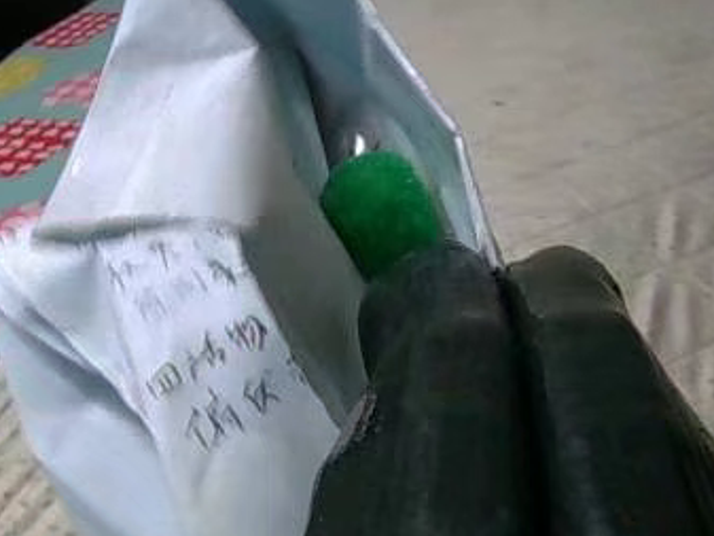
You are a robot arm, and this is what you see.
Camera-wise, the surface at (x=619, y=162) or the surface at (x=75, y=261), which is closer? surface at (x=75, y=261)
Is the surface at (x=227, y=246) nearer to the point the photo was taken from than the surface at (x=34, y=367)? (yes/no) yes
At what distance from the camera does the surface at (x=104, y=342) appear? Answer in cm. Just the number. 12.3
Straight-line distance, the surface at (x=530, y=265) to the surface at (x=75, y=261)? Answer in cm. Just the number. 6.2
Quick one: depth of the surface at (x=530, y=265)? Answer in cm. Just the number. 10.5
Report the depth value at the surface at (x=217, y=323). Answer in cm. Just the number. 10.4
